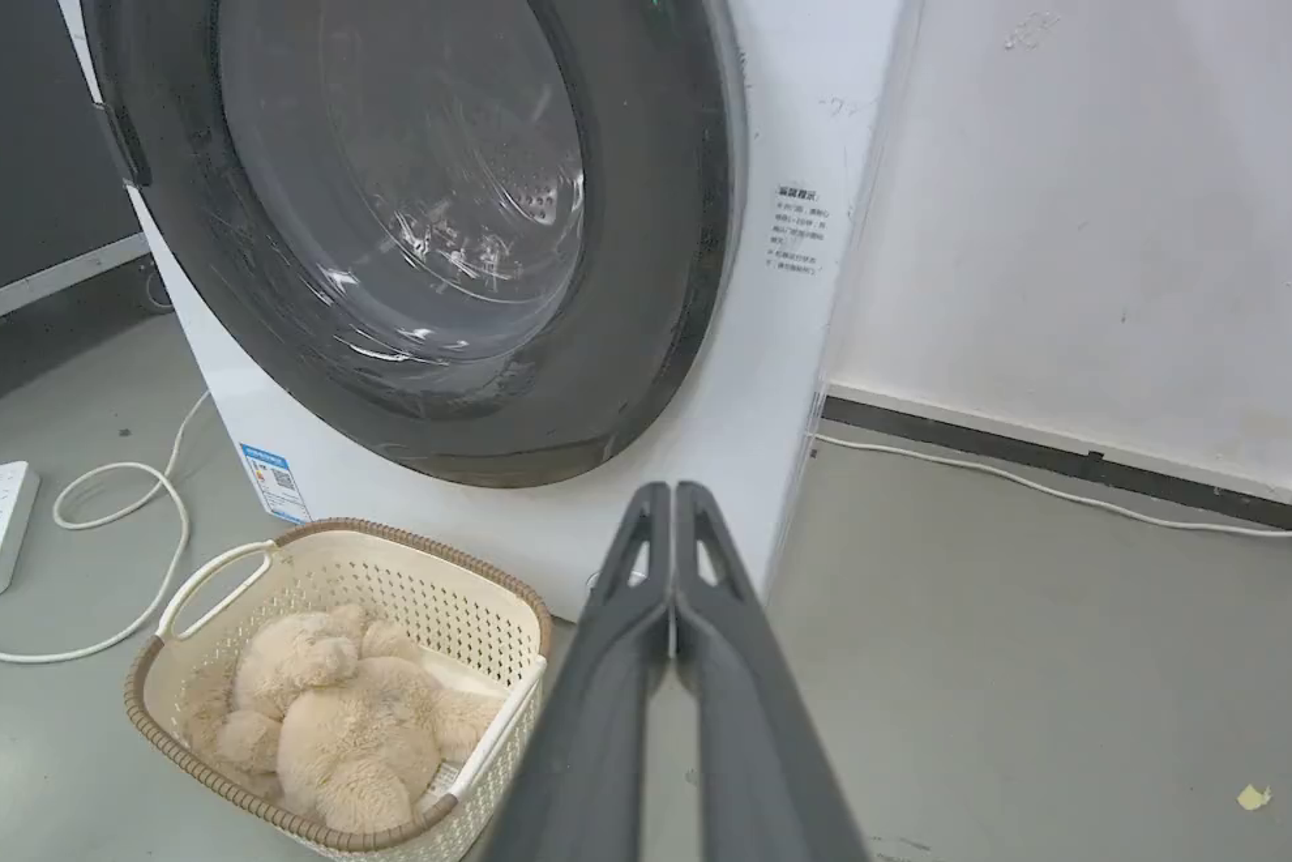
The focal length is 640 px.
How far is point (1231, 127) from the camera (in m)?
0.66
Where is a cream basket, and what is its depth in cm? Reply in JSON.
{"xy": [343, 559], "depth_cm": 62.6}
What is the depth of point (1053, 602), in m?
0.77
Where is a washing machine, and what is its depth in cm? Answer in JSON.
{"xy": [495, 204], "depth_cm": 46.9}
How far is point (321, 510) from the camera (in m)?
0.73
